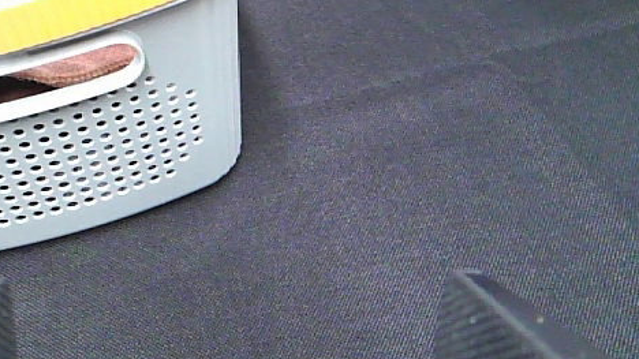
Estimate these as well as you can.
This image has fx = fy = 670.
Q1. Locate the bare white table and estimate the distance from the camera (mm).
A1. not in the image

